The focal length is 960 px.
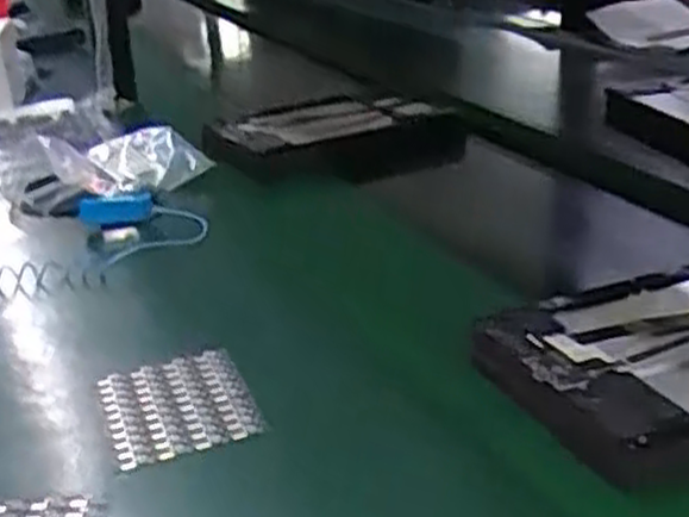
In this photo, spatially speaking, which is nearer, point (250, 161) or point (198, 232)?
point (198, 232)

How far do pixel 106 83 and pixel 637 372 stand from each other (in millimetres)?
805

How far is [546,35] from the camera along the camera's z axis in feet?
4.772

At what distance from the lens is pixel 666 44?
1378mm

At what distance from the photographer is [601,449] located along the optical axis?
1.514ft

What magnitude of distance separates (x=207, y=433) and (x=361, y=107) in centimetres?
60.5

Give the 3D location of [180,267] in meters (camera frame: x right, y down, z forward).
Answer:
(-0.154, 0.008, 0.893)

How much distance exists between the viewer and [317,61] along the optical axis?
5.531 ft

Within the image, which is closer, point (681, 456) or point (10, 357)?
point (681, 456)

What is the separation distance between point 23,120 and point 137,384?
597 mm

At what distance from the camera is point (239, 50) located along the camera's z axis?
7.723 ft

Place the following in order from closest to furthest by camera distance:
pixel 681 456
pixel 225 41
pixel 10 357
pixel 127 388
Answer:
pixel 681 456, pixel 127 388, pixel 10 357, pixel 225 41

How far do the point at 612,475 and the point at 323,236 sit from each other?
0.425 m

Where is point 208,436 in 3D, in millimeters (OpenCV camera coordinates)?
(-72, 95, 508)

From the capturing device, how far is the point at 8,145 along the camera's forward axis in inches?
40.00

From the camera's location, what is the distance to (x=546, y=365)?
0.512 metres

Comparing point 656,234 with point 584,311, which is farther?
point 656,234

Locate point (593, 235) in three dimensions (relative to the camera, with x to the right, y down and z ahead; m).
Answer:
(0.224, -0.021, 0.864)

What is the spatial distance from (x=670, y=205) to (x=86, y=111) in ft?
2.112

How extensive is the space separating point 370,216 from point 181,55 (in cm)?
187.7

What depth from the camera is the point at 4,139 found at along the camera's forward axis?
102.7cm

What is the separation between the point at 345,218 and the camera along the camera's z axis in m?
0.839

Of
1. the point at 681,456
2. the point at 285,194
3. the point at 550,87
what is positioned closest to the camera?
the point at 681,456
